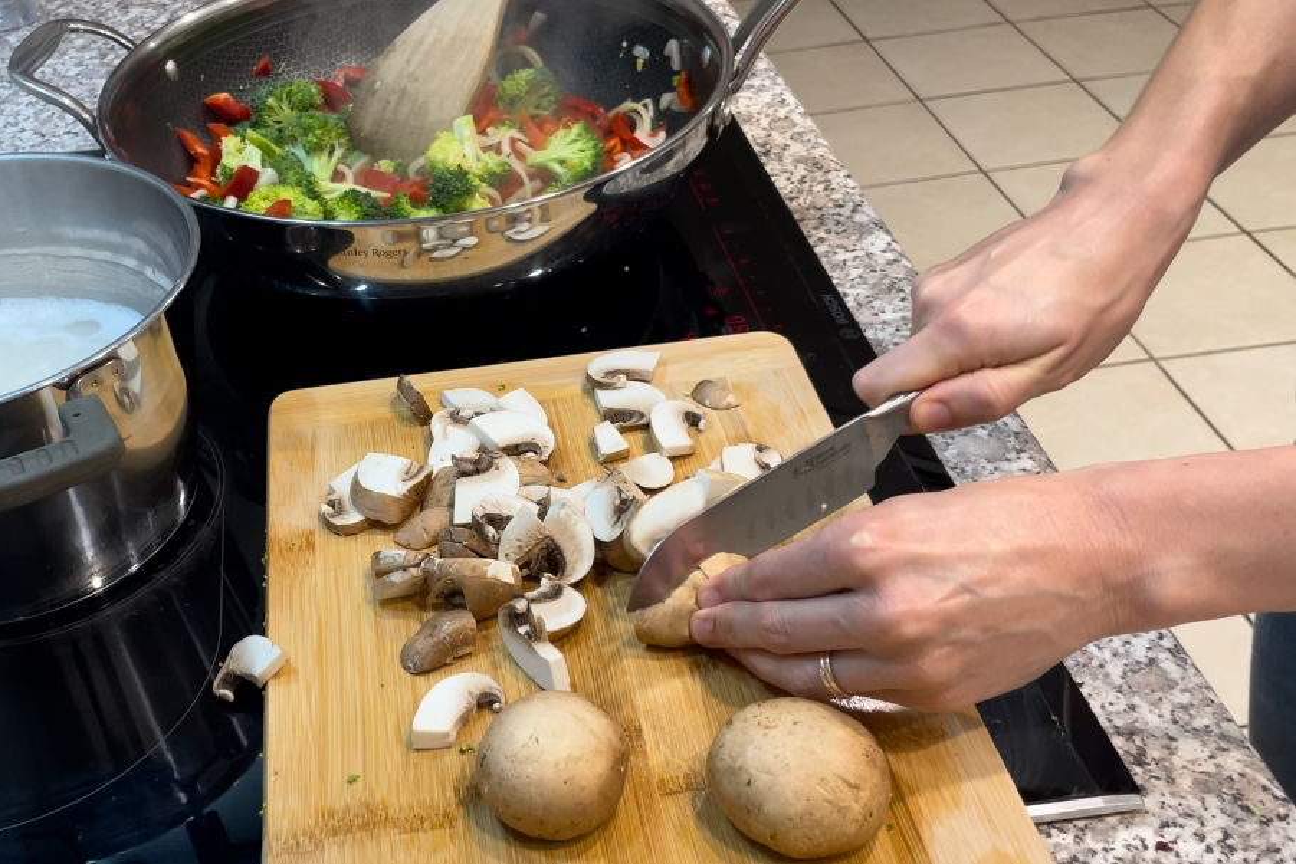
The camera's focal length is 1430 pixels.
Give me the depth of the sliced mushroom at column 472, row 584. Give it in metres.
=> The distance from the camera to the sliced mushroom at column 472, row 584 is 0.654 metres.
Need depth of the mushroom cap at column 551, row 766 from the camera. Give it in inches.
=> The mushroom cap at column 551, row 766 has a depth from the camera of 22.0 inches.
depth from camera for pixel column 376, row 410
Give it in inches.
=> Seen from the camera, pixel column 376, row 410 lies at a depth of 30.9 inches.
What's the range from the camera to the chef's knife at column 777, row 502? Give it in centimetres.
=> The camera is separated from the chef's knife at column 777, row 502 by 63.6 centimetres.
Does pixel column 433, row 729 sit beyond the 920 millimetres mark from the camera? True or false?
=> false
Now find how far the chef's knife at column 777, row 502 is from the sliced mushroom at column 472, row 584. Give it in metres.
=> Taking depth into account, the sliced mushroom at column 472, row 584 and the chef's knife at column 777, row 502 are 0.141 metres apart.
